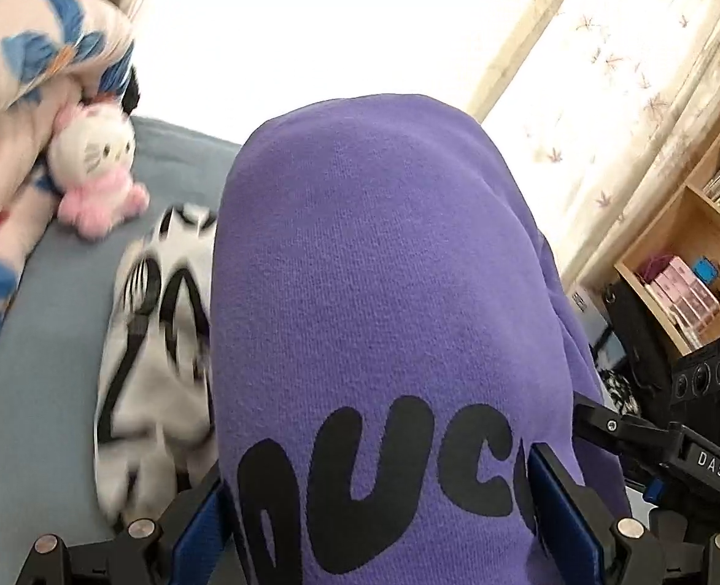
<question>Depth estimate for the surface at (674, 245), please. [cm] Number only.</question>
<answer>128.5</answer>
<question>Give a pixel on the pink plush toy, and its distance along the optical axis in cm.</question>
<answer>(94, 167), 44.4 cm</answer>
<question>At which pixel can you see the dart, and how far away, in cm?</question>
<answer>Dart not visible</answer>
